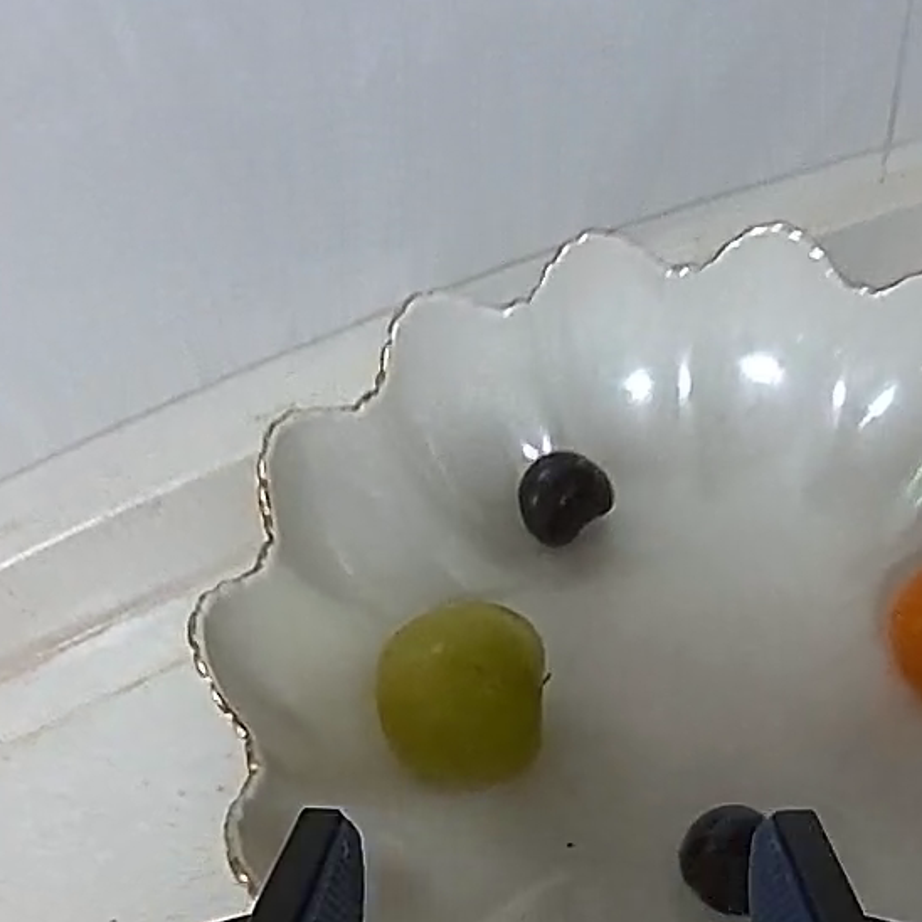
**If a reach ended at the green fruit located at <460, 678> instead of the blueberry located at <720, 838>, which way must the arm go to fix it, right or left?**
right

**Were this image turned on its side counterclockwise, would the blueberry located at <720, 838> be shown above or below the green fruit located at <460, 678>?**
above

